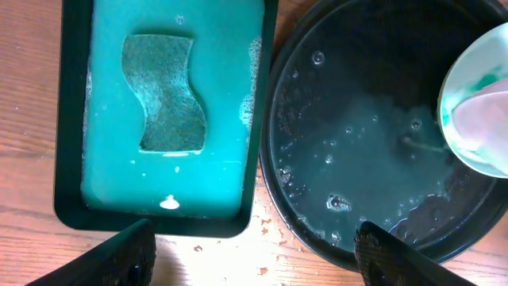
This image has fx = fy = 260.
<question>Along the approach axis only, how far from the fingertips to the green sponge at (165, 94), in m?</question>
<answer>0.186 m along the approach axis.</answer>
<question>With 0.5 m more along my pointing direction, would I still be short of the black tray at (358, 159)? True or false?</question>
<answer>False</answer>
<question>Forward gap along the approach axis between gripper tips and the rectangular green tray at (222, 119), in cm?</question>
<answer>It's 19.5 cm.</answer>
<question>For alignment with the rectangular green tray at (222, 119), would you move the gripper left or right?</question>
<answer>Looks like left.</answer>
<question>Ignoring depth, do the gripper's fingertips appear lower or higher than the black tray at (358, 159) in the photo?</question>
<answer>In the photo, the gripper's fingertips appear lower than the black tray at (358, 159).</answer>
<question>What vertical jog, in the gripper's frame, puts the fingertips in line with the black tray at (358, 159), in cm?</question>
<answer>It's 8.4 cm down.</answer>
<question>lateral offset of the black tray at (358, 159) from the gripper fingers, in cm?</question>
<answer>12.6 cm right or so.</answer>
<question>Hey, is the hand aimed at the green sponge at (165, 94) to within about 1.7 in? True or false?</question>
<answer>False</answer>
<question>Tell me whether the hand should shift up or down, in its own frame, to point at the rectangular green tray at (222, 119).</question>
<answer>Move the gripper down.</answer>
